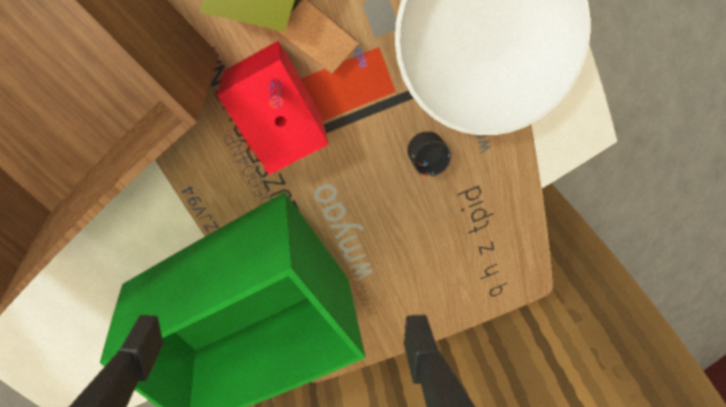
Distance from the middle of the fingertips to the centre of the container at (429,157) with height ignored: 5.4 inches
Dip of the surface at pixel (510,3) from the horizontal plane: 1°
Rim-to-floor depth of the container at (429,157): 0.6 inches
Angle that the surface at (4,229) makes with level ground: 90°
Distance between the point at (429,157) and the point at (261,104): 6.3 inches
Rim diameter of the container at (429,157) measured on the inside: 1.1 inches
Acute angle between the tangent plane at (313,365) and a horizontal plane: 90°
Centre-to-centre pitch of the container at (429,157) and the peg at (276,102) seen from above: 5.6 inches
